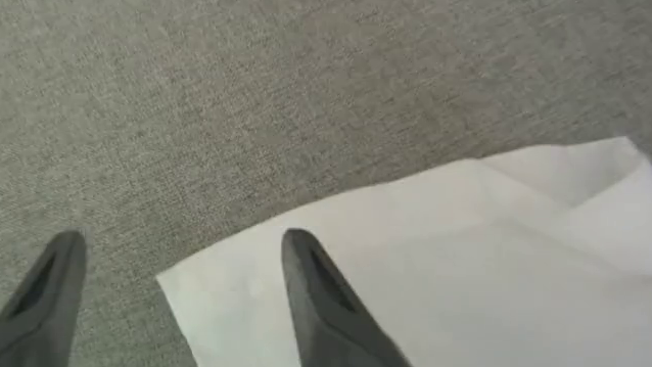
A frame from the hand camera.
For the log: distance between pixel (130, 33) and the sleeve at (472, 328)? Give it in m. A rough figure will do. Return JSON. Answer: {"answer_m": 0.14}
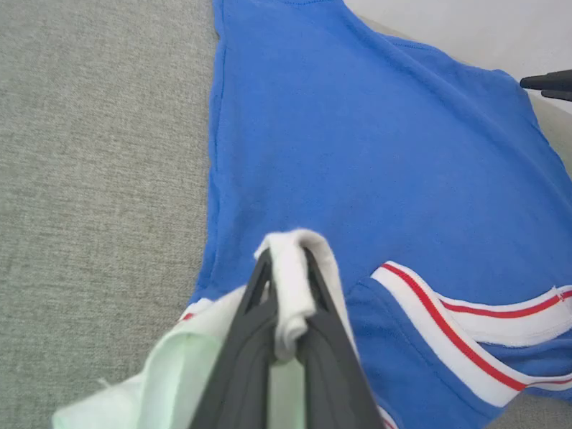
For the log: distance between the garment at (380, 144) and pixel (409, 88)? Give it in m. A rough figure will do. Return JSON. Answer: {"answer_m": 0.08}
